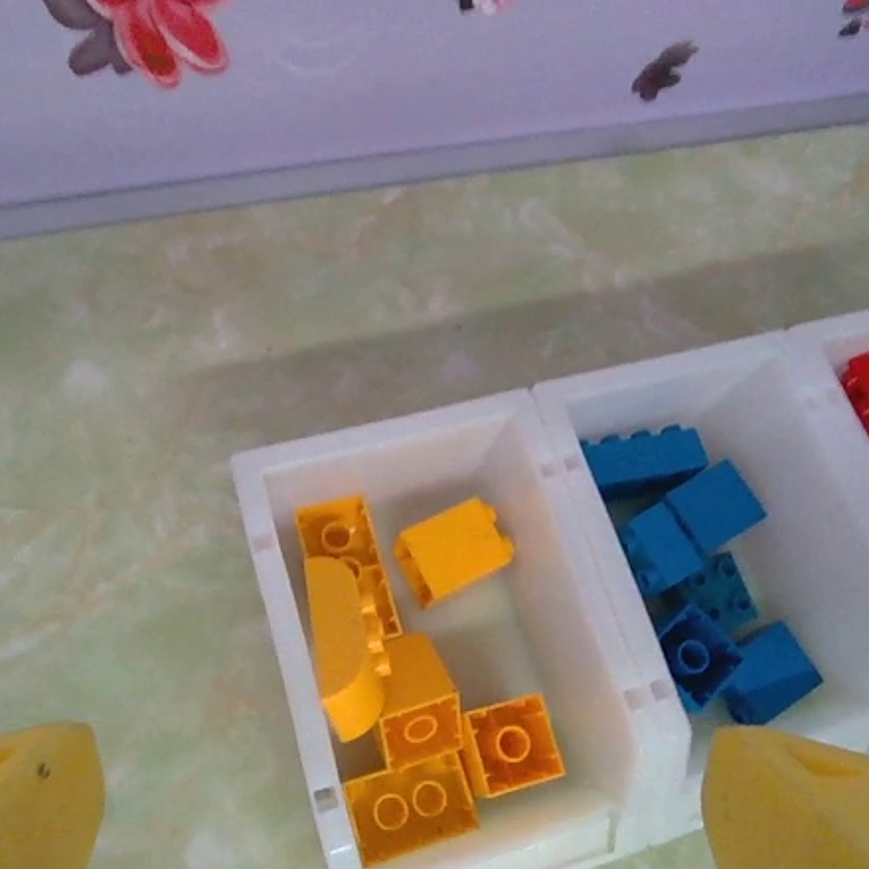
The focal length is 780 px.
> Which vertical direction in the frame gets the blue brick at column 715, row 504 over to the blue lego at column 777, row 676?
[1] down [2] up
1
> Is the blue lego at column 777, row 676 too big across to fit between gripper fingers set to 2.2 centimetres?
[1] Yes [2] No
1
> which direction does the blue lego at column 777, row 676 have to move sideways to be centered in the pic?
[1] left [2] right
1
